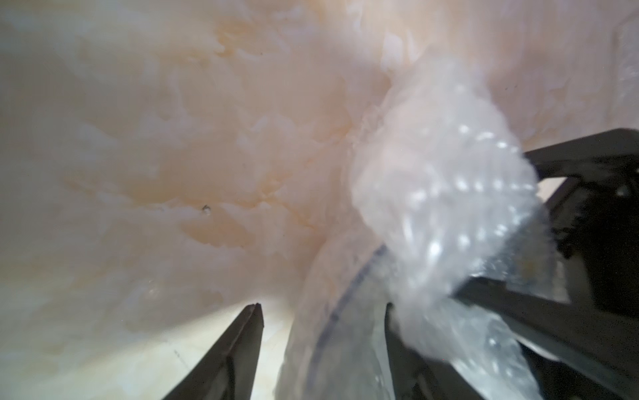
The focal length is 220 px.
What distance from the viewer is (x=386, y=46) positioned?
106 mm

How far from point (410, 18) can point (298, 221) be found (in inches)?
4.18

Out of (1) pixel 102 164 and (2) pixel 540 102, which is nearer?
(1) pixel 102 164

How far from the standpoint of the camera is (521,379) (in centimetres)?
8.5

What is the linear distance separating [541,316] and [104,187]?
5.76 inches

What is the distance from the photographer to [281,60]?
3.54 inches

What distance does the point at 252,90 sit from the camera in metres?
0.088

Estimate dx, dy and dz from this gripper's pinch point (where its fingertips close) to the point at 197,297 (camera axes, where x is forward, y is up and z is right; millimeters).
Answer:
(2, 9, -54)

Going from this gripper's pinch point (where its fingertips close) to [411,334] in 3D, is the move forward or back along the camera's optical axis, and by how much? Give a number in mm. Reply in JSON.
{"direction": "back", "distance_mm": 21}

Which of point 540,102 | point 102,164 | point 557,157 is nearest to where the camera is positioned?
point 102,164

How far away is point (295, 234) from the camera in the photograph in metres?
0.109

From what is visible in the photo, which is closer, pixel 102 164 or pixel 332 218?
pixel 102 164

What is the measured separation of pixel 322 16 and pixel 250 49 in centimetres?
3.3

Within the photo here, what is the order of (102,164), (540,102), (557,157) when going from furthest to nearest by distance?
(540,102) → (557,157) → (102,164)

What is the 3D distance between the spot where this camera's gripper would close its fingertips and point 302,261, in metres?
0.027

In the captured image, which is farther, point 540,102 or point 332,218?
point 540,102

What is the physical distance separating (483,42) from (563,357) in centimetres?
14.3

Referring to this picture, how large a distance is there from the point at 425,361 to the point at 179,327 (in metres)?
0.098

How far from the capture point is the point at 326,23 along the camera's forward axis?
3.68 inches

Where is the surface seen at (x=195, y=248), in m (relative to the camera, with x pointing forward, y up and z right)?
(0.093, -0.021, -0.052)

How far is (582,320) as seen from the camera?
62 mm

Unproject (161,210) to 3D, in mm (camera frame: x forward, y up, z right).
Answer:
(85, -6, -61)

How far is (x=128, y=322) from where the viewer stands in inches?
3.49

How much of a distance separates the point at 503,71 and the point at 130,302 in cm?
22.5

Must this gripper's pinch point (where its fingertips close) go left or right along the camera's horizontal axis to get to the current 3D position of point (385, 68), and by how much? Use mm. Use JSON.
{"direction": "right", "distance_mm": 31}

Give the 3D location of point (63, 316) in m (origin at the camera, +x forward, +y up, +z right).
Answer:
(0.080, -0.041, -0.093)

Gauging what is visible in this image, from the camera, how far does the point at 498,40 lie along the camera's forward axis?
0.434ft
